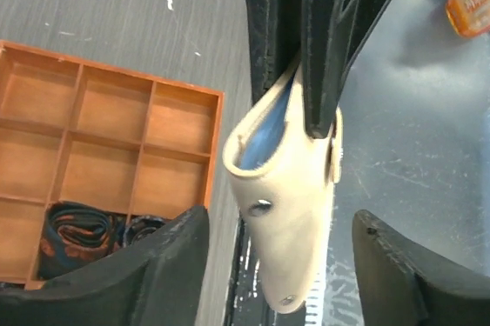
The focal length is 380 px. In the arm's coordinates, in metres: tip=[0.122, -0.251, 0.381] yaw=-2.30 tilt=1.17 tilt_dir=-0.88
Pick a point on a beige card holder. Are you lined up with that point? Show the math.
Beige card holder: pixel (283, 192)
Going straight down, the gripper lands at: (278, 211)
Offset right in the picture ≈ -0.011 m
Offset up in the picture ≈ -0.001 m
Picture right, in the arm's axes = (cos(yaw), sin(yaw)) = (cos(-2.30), sin(-2.30)) = (-0.666, -0.746)
Picture up, in the arm's axes = (-sin(yaw), cos(yaw)) = (0.746, -0.666)
Move = offset right × picture right + offset up × picture up = -0.011 × (-0.666, -0.746) + (-0.001) × (0.746, -0.666) = (0.007, 0.009) m
Target = tip + move = (0.122, -0.251) + (0.007, 0.009) = (0.129, -0.242) m
Distance to move = √(0.007² + 0.009²) = 0.011 m
Lined up (within 0.02 m)? 0.011 < 0.02, so yes
